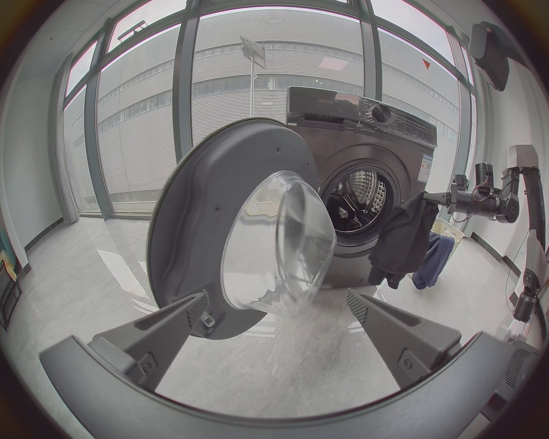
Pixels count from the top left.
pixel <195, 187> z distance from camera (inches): 5.2
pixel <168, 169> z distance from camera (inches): 45.1
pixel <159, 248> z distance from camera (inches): 4.8
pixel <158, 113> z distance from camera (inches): 35.0
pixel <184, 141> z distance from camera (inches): 39.0
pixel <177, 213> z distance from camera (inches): 5.1
